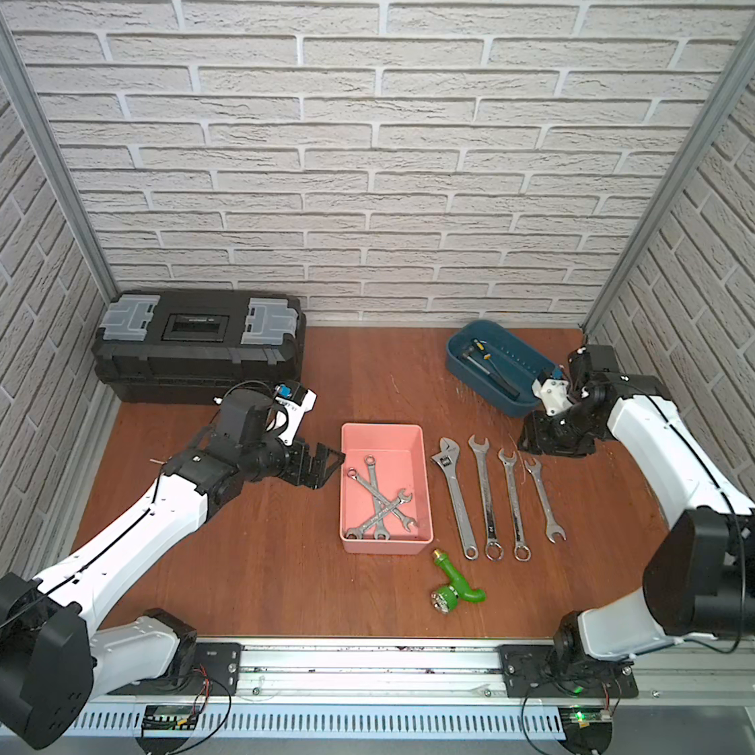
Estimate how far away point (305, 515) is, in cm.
92.6
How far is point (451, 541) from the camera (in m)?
0.888
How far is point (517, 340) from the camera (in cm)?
112.0
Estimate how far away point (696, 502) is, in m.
0.465
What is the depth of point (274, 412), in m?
0.667
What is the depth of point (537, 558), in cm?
87.5
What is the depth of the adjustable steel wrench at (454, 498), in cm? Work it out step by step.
Real size ≈ 23.7 cm
Opposite edges: (442, 438), (466, 559)
Apparent size = √((466 - 442)² + (559 - 438)²) = 123 px
Focal length ≈ 490 px
Distance from the camera = focal length × real size / apparent size = 490 × 23.7 / 123 = 94.4 cm
